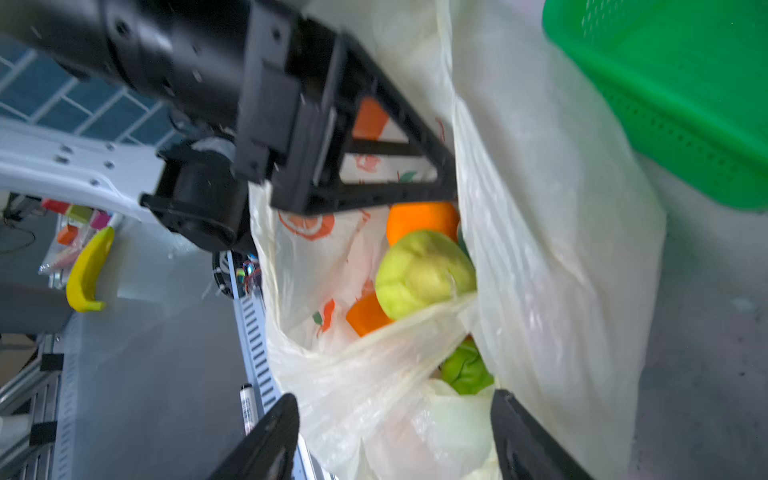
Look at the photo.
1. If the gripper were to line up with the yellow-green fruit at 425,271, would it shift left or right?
Right.
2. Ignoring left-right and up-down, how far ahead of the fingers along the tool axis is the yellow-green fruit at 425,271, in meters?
Around 0.077 meters.
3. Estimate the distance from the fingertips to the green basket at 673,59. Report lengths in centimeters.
Around 41.0 centimeters.
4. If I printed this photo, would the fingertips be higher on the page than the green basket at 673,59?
No.
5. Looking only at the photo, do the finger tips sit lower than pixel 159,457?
No.
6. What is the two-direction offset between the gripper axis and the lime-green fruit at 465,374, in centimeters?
Right 5.5 centimeters, then down 7.2 centimeters.
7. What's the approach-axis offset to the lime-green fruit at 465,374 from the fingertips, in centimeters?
Around 7.4 centimeters.
